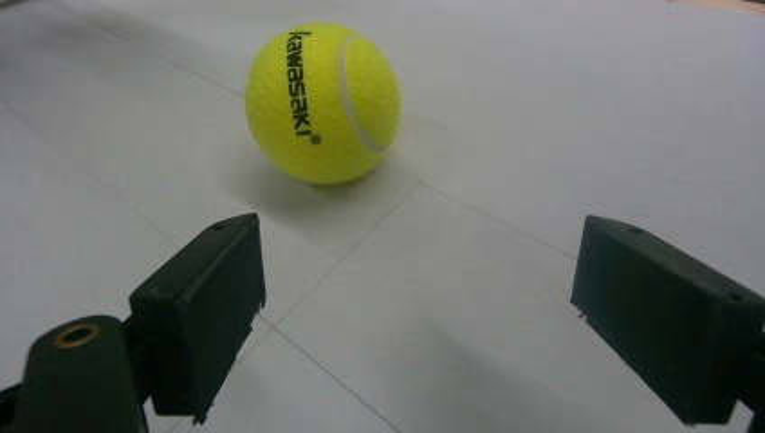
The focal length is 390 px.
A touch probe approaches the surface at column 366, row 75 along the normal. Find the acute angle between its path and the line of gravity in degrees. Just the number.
46
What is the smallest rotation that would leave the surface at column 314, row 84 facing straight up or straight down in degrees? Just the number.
45
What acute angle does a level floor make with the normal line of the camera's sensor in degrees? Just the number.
49
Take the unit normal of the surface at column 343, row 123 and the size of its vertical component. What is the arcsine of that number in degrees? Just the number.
22
